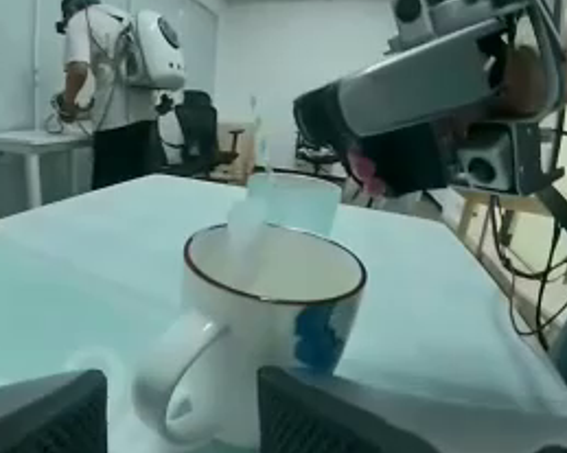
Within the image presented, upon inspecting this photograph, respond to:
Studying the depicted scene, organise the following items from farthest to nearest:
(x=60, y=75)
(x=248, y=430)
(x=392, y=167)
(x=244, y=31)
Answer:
(x=244, y=31)
(x=60, y=75)
(x=392, y=167)
(x=248, y=430)

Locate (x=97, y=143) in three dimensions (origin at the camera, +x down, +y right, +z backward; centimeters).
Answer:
(-42.2, -91.0, -143.2)

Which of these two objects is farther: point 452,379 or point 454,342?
point 454,342

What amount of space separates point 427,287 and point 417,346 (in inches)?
4.44

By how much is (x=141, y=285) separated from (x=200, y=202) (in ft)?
0.908

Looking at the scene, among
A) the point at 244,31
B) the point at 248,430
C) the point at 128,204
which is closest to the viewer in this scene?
the point at 248,430

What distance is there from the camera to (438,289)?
0.344 m

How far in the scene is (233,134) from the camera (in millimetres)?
3595

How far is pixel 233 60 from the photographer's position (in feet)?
14.850

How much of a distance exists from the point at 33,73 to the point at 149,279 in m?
2.122

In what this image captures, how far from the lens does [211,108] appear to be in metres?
2.950

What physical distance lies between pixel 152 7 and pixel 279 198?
3.386 m

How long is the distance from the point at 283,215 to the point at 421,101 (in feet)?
0.457

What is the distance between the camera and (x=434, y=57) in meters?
0.121

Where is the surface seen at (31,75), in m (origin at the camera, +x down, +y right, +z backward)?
(-0.954, -1.495, -1.511)

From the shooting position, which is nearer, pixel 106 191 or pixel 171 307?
pixel 171 307

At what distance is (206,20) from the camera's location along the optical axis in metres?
3.900

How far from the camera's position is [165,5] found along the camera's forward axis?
2.836m

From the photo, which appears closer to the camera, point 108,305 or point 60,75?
point 108,305

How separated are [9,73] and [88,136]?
0.686 m

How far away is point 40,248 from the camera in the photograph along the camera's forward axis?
27.0 cm

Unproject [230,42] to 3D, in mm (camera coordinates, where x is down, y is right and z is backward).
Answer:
(-2722, -655, -4459)

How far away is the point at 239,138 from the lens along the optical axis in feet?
13.224
